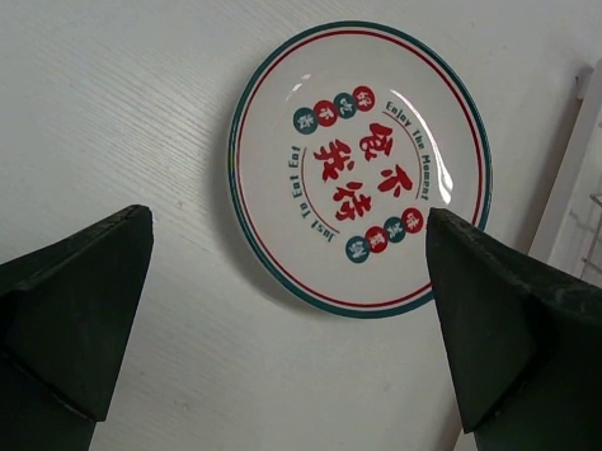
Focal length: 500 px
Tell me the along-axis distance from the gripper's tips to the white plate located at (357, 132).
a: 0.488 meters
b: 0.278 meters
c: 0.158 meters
c
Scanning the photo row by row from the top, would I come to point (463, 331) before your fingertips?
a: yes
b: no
b
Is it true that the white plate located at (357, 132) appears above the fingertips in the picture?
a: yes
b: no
a
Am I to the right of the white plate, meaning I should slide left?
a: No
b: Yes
a
